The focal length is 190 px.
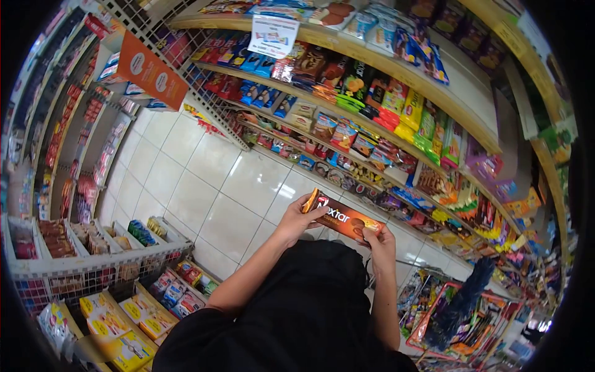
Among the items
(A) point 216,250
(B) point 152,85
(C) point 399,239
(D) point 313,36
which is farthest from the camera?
(A) point 216,250

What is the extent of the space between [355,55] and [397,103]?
176mm

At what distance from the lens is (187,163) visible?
4.522 ft

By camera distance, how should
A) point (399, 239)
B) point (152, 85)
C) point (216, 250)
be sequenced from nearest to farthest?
point (152, 85), point (399, 239), point (216, 250)

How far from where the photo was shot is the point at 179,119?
56.77 inches

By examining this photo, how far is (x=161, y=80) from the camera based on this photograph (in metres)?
0.382

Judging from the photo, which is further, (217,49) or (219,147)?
(219,147)

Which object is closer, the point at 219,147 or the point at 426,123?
the point at 426,123

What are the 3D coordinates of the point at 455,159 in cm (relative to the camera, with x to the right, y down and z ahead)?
(42.9, -6.9, 35.8)

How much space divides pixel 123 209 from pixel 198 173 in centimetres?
100.4

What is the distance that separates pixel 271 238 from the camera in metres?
0.368

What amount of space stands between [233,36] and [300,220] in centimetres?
65.9

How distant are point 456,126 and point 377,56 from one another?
13.75 inches

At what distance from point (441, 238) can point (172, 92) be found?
1546 mm

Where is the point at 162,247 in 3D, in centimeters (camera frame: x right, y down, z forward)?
(-81.4, 38.8, 96.9)

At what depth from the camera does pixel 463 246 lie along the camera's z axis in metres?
0.804

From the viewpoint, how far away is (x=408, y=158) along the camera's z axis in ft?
2.074

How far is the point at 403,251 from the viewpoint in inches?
46.15

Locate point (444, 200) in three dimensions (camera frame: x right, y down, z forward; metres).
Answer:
(0.534, 0.051, 0.507)

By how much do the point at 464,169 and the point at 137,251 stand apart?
4.528 feet

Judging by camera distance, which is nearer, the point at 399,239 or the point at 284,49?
the point at 284,49

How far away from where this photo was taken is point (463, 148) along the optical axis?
0.344 m

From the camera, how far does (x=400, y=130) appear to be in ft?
1.288
